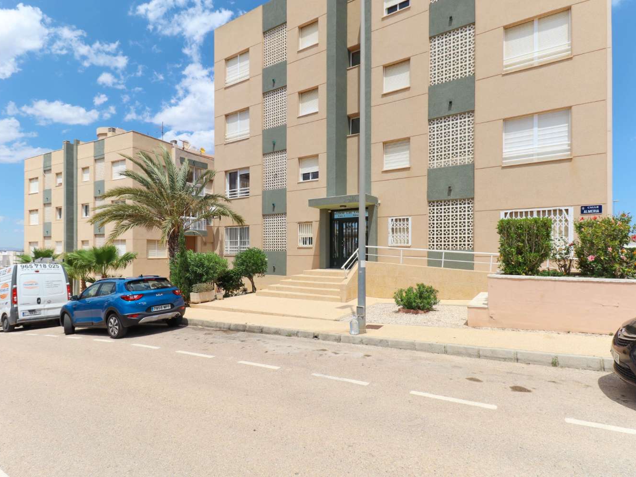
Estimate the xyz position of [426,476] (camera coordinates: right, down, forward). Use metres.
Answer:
(0.90, 1.96, 2.99)

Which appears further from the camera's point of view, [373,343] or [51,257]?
[51,257]

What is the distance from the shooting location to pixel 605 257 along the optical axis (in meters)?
7.85

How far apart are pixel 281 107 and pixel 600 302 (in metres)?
15.8

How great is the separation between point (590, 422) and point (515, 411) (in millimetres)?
727

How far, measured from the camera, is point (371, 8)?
1579 cm

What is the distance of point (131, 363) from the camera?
21.7ft

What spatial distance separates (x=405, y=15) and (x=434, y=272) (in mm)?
10615

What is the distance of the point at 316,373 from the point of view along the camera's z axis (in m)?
5.81

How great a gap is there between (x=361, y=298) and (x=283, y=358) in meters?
2.47

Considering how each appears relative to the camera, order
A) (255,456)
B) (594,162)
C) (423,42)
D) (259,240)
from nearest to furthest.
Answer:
(255,456) → (594,162) → (423,42) → (259,240)

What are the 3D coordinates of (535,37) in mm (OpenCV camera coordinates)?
(7394, -6827, 12374)

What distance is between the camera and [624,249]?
7906 millimetres

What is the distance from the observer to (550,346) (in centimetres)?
665

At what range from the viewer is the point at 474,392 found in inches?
193

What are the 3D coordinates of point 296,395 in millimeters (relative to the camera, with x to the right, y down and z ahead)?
(-298, 2109, 4848)

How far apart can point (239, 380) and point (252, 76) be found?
59.4ft

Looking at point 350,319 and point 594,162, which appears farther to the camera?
point 594,162

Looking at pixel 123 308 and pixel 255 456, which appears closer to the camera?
pixel 255 456

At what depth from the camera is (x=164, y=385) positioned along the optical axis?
5342 millimetres

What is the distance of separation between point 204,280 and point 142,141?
1767 cm

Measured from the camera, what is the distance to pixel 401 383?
5.26 meters

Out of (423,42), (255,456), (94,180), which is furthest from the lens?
(94,180)
